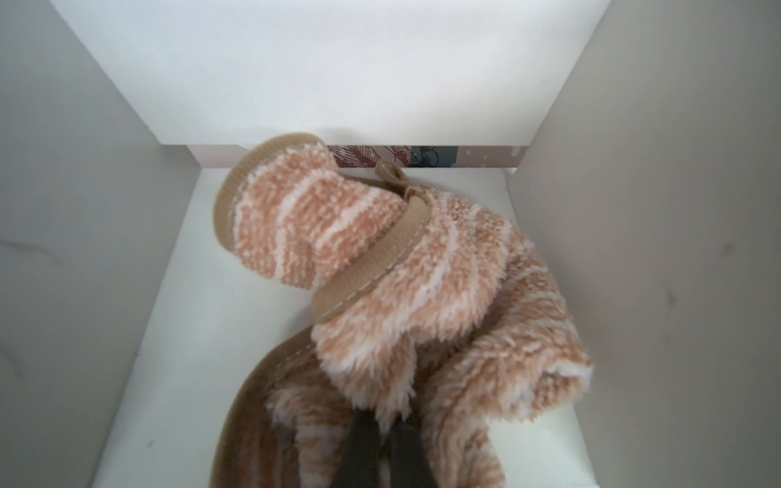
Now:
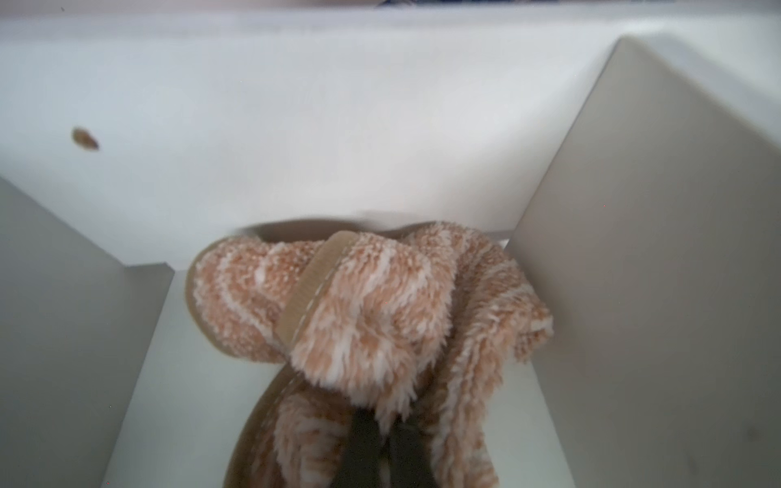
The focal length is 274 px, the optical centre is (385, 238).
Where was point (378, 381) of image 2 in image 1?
moved
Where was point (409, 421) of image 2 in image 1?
on the gripper
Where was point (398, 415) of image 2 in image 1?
on the gripper
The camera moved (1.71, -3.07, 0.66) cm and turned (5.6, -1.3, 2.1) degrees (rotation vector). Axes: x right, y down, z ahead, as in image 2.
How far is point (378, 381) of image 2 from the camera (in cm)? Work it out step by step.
Same point in image 1: it moved, so can't triangulate
Depth ≈ 7.5 cm
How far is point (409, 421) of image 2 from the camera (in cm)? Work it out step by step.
Same point in image 1: it moves with the camera, so can't triangulate
Depth ≈ 7.7 cm
